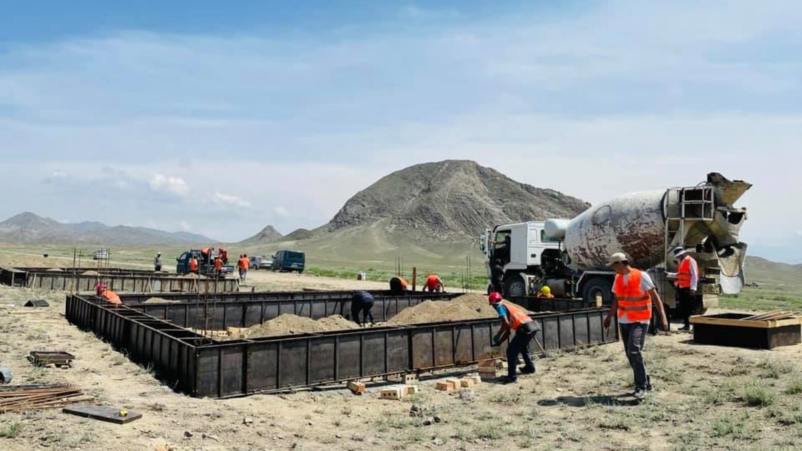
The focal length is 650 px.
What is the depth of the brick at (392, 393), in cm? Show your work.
Endpoints: (379, 394), (406, 393)
Actual size ≈ 39.4 cm
Apparent size = sqrt((406 - 379)^2 + (394 - 393)^2) = 27 px
Distance = focal length * actual size / apparent size = 650 * 39.4 / 27 = 948.5 cm
